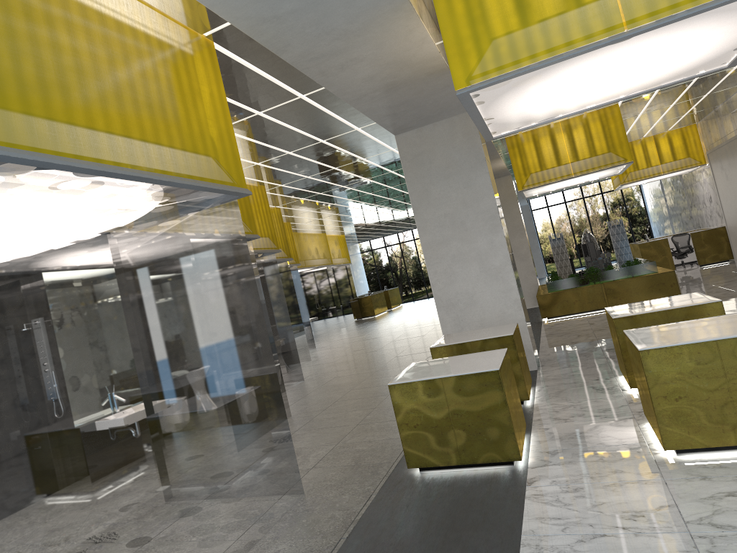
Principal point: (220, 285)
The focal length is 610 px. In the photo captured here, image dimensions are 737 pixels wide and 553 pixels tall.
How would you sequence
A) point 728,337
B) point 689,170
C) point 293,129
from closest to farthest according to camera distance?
1. point 728,337
2. point 293,129
3. point 689,170

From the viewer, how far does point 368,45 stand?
781 centimetres

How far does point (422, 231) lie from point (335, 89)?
194 inches

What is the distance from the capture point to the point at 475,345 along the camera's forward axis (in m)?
9.84

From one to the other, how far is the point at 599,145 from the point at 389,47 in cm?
1350

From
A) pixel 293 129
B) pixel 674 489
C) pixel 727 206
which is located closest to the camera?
pixel 674 489

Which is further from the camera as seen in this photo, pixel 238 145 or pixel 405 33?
pixel 238 145

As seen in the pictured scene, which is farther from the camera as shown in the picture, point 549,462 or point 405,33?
point 405,33

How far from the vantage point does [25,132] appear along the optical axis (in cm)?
463

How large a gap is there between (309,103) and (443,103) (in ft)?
8.23

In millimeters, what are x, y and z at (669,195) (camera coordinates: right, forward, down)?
(25448, 34675, -5099)

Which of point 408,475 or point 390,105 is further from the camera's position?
point 390,105

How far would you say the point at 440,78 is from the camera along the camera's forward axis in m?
9.90

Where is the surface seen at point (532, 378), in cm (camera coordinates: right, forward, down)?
(587, 1152, 174)

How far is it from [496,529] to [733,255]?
2720 centimetres

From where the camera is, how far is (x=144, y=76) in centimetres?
632

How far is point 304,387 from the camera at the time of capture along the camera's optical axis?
54.7 feet

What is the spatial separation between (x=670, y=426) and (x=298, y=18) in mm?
5693

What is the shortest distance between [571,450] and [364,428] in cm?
378

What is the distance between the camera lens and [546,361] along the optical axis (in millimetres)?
12875

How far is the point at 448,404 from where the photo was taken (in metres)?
7.24

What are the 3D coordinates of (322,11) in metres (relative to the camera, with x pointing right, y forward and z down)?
(1.11, 6.58, -2.94)

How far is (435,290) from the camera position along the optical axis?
1301 cm
